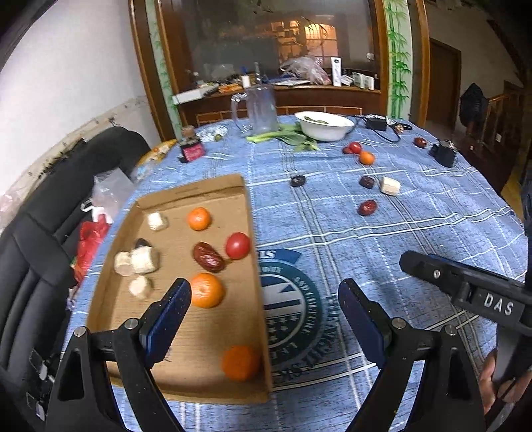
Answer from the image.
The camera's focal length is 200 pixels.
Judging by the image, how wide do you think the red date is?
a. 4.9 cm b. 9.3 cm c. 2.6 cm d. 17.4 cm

c

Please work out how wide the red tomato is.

3.0 cm

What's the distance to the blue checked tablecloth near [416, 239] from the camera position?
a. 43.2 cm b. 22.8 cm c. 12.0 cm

b

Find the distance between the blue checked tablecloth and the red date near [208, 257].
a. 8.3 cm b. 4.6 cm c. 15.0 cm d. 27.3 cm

d

